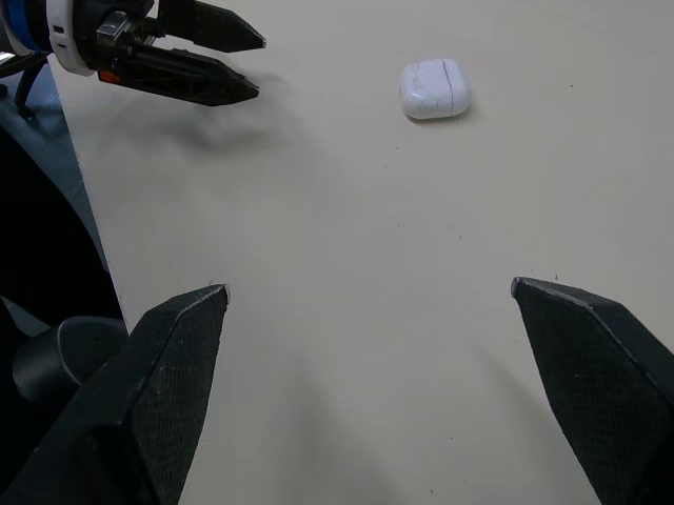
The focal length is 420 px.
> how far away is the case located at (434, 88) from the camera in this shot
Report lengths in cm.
About 25.8 centimeters.
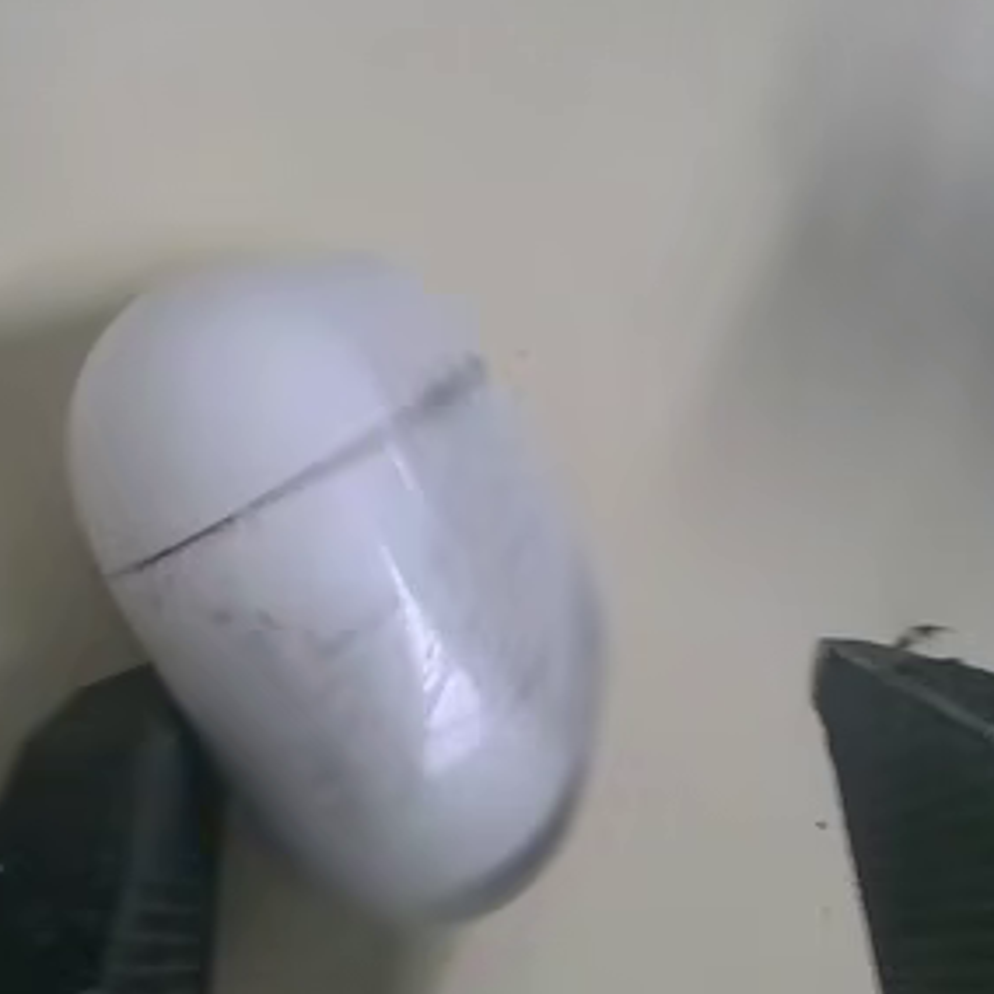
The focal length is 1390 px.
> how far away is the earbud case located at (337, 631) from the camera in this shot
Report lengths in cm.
About 8.2 centimeters.
